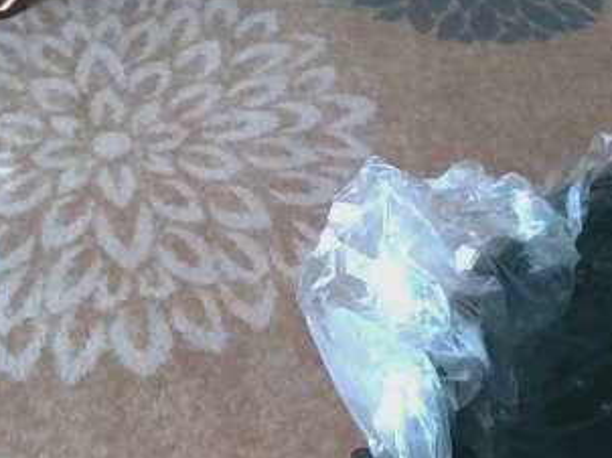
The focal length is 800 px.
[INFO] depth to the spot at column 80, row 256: 24 in
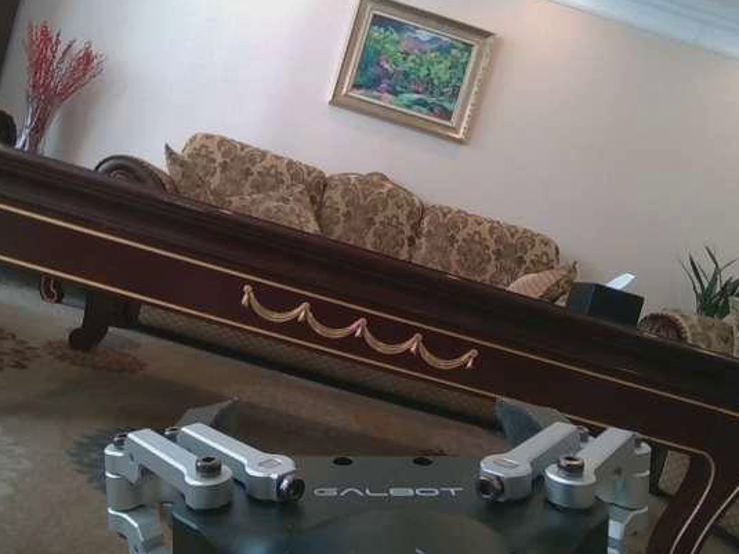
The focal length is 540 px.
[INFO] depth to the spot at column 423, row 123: 123 in
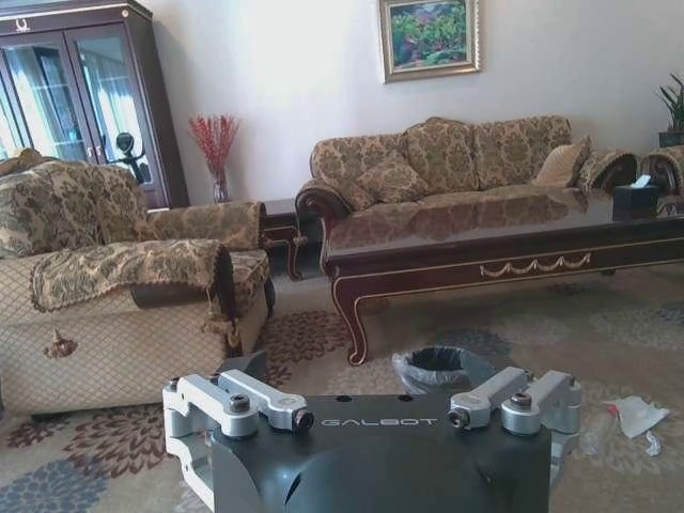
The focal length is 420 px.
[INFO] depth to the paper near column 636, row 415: 52 in
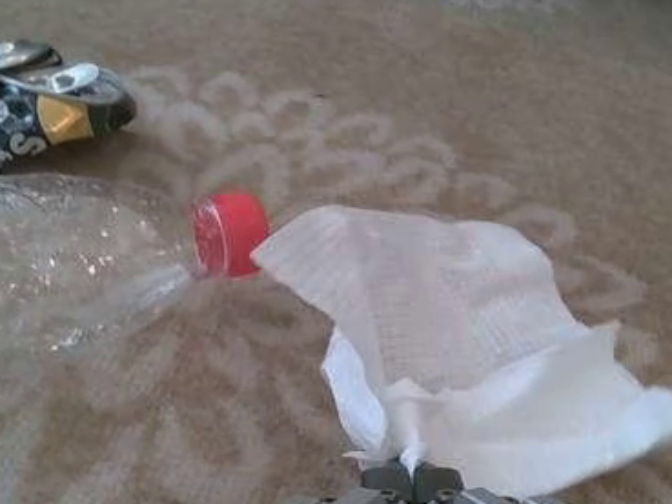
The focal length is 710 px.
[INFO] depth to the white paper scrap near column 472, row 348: 10 in
